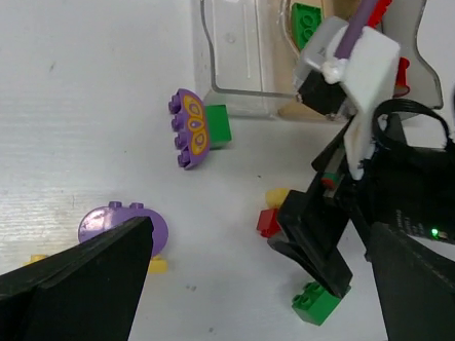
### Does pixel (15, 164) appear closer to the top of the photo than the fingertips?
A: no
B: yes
B

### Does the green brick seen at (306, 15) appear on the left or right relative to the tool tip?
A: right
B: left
A

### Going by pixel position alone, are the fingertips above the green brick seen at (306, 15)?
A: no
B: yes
A

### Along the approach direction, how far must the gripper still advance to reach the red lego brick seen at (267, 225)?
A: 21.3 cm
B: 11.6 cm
B

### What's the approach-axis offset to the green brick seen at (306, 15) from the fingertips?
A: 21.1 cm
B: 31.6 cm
B

